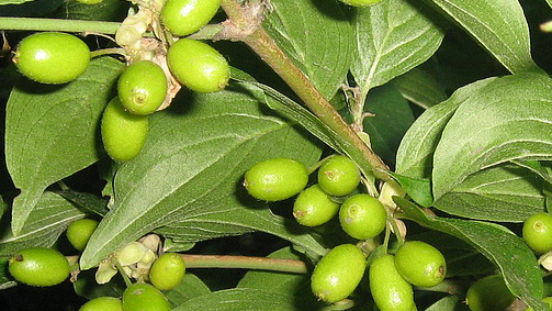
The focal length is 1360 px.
lens-to-unripe fruit near (x=52, y=57) distance ... 26.1 cm
lens-to-green leaf near (x=54, y=133) distance ... 28.7 cm
lens-to-cluster of green berries near (x=353, y=225) distance ... 28.4 cm
lens-to-surface at (x=220, y=115) distance ... 29.4 cm
lens-to-surface at (x=485, y=193) distance ... 29.6 cm
lens-to-surface at (x=41, y=65) distance ... 26.1 cm
the surface at (x=58, y=46) depth ... 26.1 cm
